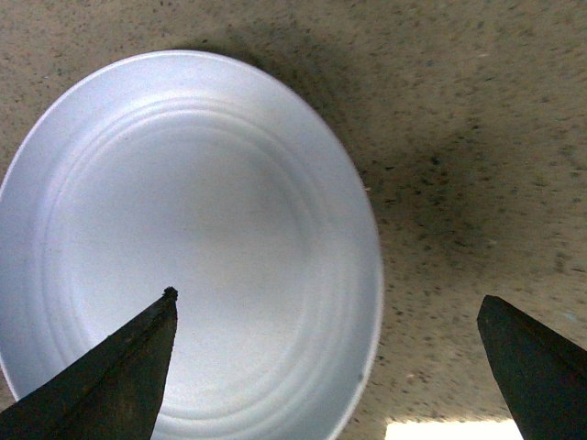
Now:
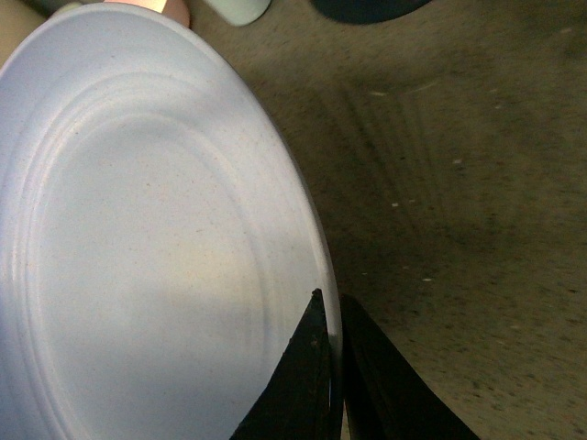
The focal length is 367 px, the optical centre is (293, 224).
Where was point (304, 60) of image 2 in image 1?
out of view
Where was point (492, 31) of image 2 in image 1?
out of view
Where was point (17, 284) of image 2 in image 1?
out of view
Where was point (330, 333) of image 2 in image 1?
on the gripper
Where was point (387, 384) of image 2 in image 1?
on the gripper
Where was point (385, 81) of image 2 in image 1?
out of view
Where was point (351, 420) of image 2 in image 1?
on the gripper
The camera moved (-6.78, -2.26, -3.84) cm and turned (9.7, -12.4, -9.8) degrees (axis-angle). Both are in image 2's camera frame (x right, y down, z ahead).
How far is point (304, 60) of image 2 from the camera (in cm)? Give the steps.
In image 1: out of view, so can't triangulate
Estimated depth ≈ 33.1 cm
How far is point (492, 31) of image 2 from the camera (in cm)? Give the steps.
In image 1: out of view, so can't triangulate
Estimated depth ≈ 26.0 cm
